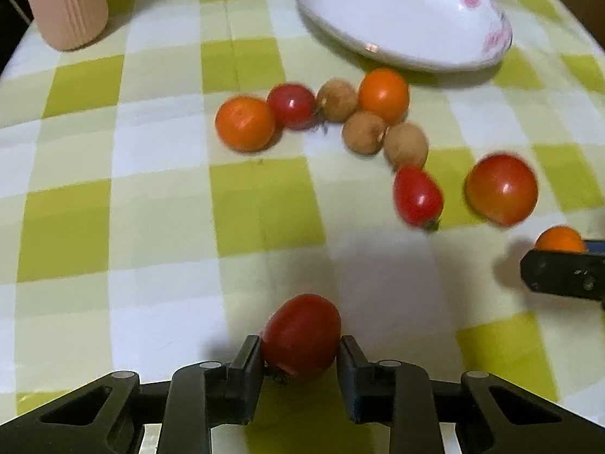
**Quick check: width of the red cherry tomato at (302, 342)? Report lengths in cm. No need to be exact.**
about 3 cm

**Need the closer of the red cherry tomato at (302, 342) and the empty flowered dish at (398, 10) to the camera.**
the red cherry tomato

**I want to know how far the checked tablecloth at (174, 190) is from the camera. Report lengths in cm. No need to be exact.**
about 20 cm

